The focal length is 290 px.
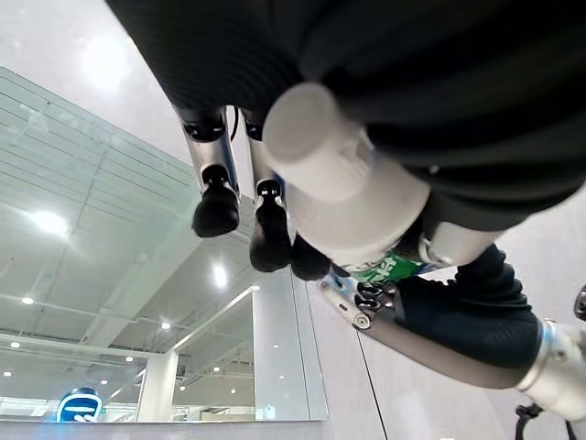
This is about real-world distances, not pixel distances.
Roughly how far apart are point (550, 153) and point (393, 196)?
0.030m

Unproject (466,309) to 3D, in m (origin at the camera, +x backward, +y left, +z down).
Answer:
(-0.171, -0.100, 0.042)

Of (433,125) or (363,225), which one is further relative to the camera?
(363,225)

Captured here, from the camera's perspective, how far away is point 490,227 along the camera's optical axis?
65mm

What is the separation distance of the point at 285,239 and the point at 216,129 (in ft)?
0.175

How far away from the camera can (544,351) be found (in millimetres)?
146

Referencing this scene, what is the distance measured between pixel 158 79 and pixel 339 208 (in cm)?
5.4

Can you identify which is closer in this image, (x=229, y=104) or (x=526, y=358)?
(x=229, y=104)

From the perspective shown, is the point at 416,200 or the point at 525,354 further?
the point at 525,354

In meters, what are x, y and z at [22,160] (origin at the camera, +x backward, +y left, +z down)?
(-0.940, 0.944, -0.270)

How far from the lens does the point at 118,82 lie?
769mm

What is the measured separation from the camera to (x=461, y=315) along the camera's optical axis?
0.551 feet

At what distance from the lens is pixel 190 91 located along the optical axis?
0.067m

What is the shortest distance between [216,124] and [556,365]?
194 millimetres

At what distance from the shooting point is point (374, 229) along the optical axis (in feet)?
0.243

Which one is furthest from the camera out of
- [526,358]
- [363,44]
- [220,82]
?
[526,358]

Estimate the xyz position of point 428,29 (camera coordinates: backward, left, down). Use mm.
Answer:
(-38, -17, -28)

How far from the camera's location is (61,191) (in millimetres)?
1043

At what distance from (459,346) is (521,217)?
0.130 meters

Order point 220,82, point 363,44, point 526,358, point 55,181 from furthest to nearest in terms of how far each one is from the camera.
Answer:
point 55,181 > point 526,358 > point 220,82 > point 363,44

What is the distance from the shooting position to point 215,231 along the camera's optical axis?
128 millimetres

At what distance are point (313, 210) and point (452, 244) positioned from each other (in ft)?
0.134

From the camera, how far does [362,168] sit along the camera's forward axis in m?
0.061
